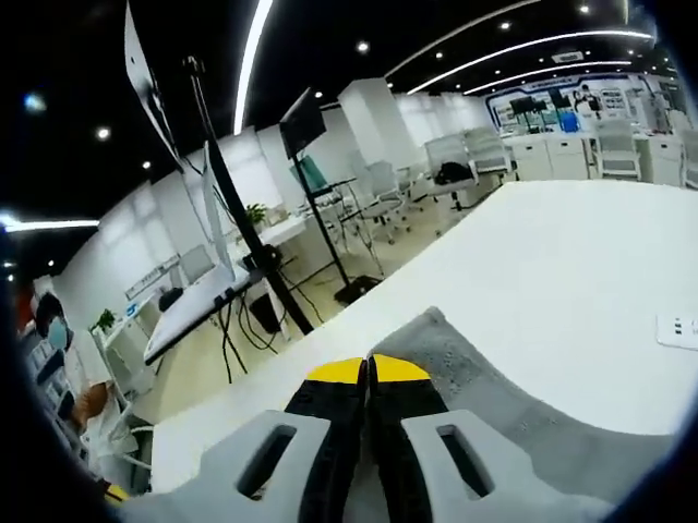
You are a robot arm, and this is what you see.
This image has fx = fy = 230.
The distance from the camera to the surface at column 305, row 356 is 0.31m.
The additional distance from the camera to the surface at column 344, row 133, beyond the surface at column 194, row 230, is 0.80m.
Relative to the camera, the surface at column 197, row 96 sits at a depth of 0.37m.
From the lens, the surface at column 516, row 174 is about 1.95m away.
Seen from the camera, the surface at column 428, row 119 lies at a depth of 4.90m.
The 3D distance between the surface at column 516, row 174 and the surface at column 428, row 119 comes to 3.88m.
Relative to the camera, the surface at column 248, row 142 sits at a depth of 3.80m.
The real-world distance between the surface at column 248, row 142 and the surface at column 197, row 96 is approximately 4.28m.
